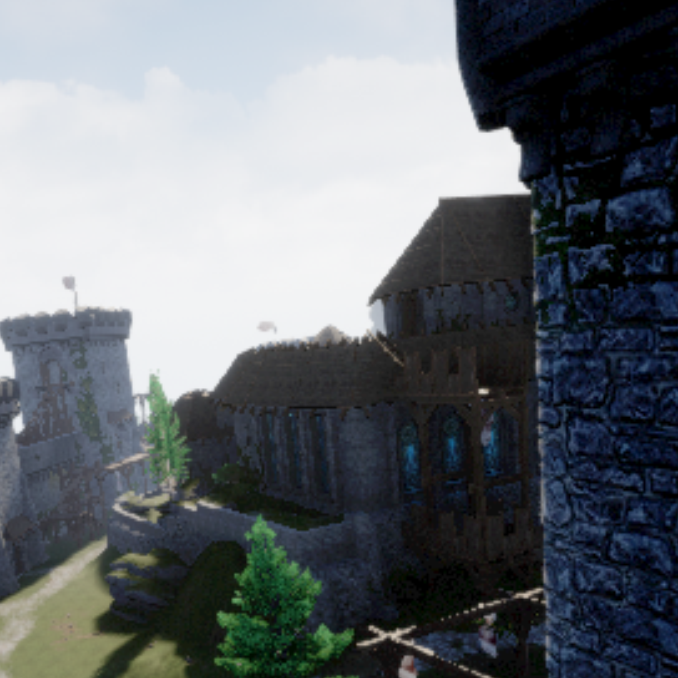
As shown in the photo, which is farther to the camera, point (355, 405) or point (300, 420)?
point (300, 420)

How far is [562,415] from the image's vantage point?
998cm

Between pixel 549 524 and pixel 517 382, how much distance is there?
3091cm

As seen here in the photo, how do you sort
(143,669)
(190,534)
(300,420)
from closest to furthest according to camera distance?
1. (143,669)
2. (300,420)
3. (190,534)

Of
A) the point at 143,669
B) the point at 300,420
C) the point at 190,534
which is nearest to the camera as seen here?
the point at 143,669

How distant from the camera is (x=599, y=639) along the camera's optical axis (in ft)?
31.4

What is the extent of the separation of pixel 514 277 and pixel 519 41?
4454cm

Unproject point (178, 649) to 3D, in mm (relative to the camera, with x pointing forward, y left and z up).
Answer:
(42785, 9218, -17862)

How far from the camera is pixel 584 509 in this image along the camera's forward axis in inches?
383

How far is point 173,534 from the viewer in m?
54.5

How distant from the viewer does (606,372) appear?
946cm

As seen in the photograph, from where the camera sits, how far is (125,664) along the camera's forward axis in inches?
1651

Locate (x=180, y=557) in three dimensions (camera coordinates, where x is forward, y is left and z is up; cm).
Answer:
(5322, 1108, -1526)

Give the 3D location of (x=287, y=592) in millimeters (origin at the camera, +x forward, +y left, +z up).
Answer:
(24454, 1615, -8096)

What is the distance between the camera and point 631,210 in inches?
362

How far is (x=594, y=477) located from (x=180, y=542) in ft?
157

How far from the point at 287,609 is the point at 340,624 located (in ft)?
55.8

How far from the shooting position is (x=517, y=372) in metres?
40.6

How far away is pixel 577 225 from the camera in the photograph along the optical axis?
9.76 meters

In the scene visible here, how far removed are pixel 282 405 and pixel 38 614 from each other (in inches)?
985

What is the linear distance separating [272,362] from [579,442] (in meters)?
43.5

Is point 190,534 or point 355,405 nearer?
point 355,405
